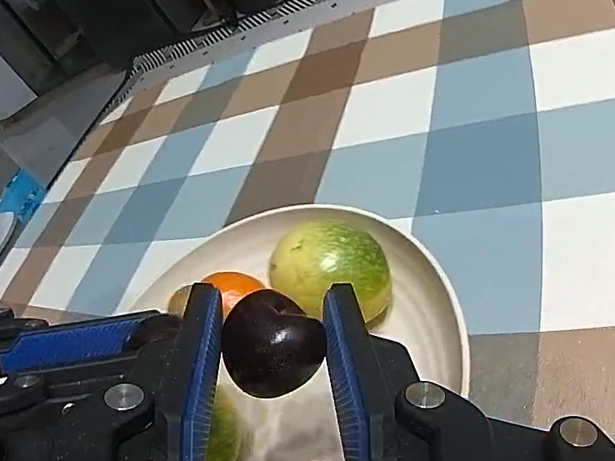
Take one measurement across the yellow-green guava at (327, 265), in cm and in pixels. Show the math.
Actual size ≈ 5.1 cm
Edge pixels: (271, 254), (392, 278)
Size in the image = sqrt((392 - 271)^2 + (278 - 254)^2) = 123 px
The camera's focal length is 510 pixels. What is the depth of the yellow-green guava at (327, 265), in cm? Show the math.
Distance = focal length * actual size / size in the image = 510 * 5.1 / 123 = 21.1 cm
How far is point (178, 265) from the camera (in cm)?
28.1
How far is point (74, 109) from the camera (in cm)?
257.3
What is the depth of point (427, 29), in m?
0.368
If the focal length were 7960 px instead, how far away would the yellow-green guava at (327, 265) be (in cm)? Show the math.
Distance = focal length * actual size / size in the image = 7960 * 5.1 / 123 = 330.0 cm
